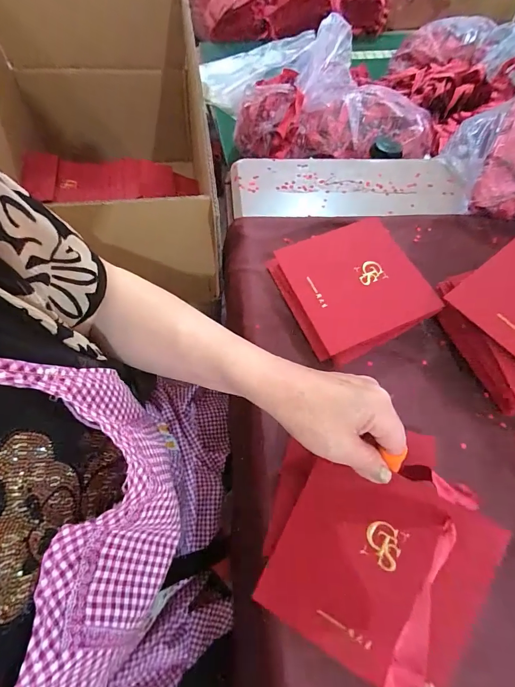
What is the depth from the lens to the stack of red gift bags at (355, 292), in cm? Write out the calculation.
Edge pixels: (294, 317), (406, 255)
Real span across the view ~ 14.6 cm
Apparent span = sqrt((406 - 294)**2 + (317 - 255)**2) = 128 px
Focal length ~ 360 px
Depth = focal length * real span / apparent span = 360 * 14.6 / 128 = 41.1 cm
